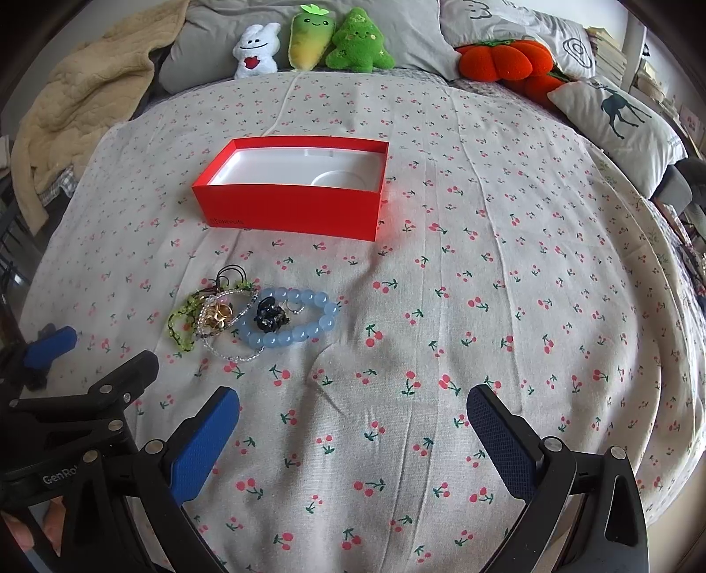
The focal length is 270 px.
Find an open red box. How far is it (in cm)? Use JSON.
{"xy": [291, 211], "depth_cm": 22.1}
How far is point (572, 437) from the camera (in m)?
0.148
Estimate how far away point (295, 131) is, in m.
0.318
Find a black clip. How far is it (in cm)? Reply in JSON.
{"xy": [270, 318], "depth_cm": 19.6}
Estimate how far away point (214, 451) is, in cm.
7.7
